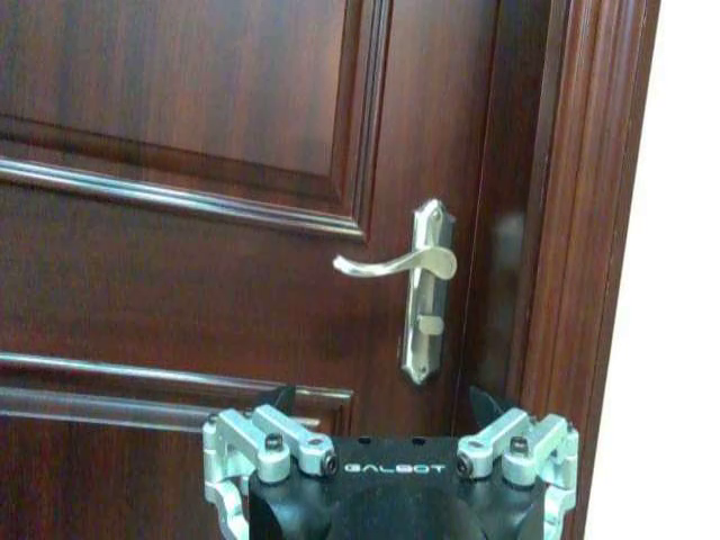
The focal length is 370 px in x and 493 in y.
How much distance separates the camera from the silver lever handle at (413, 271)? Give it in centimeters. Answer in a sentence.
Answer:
The range from the camera to the silver lever handle at (413, 271) is 38.2cm.
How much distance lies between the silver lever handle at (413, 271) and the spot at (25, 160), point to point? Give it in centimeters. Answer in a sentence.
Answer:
A string stretched from the silver lever handle at (413, 271) to the spot at (25, 160) would measure 37.9cm.
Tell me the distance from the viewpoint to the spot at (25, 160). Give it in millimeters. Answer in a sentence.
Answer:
The depth of the spot at (25, 160) is 342mm.
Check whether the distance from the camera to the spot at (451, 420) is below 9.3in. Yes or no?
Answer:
No.
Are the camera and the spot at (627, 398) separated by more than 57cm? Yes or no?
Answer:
No.
